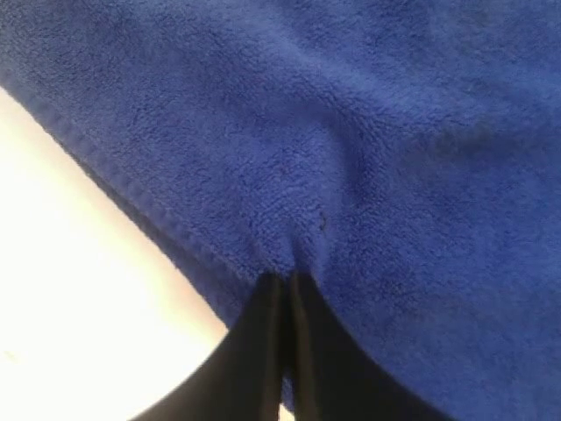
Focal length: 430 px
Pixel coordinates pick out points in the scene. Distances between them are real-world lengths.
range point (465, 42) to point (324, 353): 10.0 centimetres
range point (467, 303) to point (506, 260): 1.7 centimetres
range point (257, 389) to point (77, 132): 10.0 centimetres
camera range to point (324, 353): 7.8 centimetres
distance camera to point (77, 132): 13.2 centimetres
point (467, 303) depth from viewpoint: 12.3 centimetres
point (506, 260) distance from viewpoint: 12.5 centimetres
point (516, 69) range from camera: 12.7 centimetres
